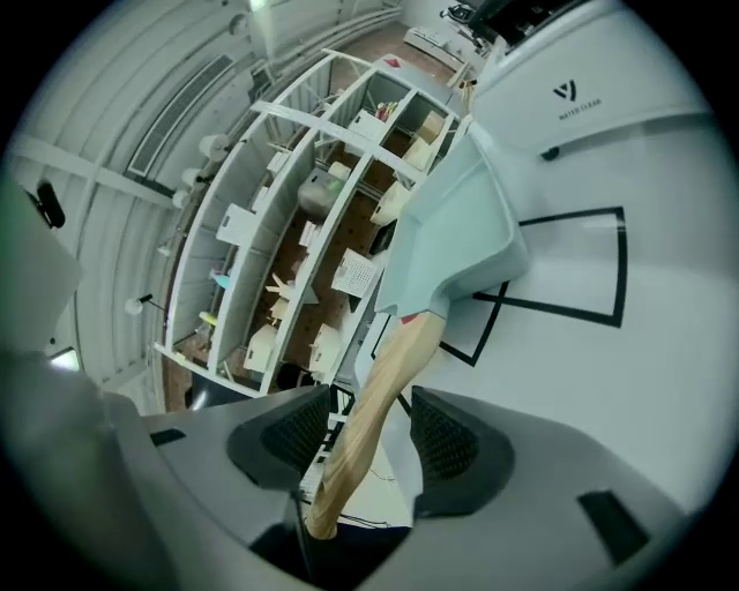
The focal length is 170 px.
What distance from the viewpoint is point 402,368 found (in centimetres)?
9.6

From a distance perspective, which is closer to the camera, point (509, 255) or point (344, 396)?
point (509, 255)

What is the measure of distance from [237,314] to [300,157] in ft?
4.008

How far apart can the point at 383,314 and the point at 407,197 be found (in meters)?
1.086

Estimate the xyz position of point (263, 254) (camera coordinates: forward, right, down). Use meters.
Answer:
(1.249, -0.858, -0.385)

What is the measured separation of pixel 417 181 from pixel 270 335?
1.520 metres

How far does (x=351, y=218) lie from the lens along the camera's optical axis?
1622 millimetres

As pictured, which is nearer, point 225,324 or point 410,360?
point 410,360

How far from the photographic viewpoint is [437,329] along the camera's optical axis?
0.359 ft

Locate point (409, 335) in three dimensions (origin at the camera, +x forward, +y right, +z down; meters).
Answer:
(0.108, 0.024, 0.021)

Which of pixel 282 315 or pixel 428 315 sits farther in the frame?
pixel 282 315

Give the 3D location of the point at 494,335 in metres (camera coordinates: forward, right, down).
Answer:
(0.098, 0.080, 0.021)

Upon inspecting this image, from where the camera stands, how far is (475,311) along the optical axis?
120 millimetres

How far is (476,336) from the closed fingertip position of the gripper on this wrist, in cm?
8.6

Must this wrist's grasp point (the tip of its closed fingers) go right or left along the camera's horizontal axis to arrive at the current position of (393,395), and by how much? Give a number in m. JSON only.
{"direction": "right", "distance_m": 0.019}

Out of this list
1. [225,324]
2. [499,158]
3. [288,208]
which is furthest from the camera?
[288,208]

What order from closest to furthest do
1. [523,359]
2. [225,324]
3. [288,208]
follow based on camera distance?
[523,359], [225,324], [288,208]

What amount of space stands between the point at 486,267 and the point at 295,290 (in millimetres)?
1098

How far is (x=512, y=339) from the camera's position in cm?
8.6

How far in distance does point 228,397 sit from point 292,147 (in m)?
2.570

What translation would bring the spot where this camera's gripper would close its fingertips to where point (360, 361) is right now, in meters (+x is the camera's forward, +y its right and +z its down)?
(0.173, -0.009, 0.045)

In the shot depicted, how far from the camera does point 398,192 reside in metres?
1.028

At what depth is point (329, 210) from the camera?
1059 millimetres

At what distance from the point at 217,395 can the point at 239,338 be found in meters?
0.650

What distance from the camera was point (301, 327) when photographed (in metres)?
1.696

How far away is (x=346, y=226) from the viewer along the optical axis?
1.629 m

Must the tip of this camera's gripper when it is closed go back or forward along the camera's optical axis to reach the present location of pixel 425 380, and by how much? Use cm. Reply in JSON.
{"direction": "forward", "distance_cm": 3.3}
